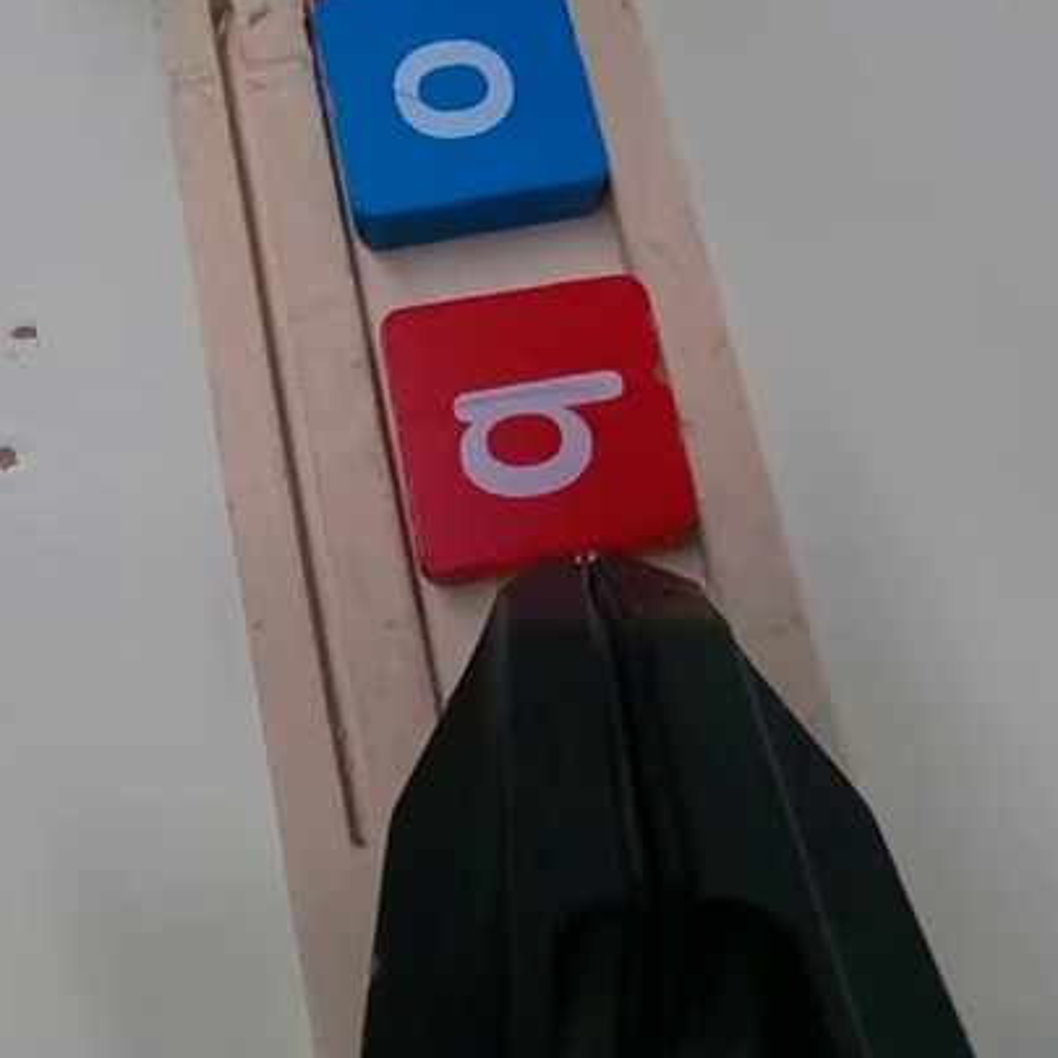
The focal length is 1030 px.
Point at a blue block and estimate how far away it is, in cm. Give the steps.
Location: (458, 87)
Endpoints: (336, 127), (585, 79)
Size in pixels = sqrt((585 - 336)**2 + (127 - 79)**2) = 254 px
True size ~ 3.0 cm
Depth = focal length * true size / size in pixels = 1030 * 3.0 / 254 = 12.2 cm
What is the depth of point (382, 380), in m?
0.109
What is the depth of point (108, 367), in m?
0.132
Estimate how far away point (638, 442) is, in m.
0.105
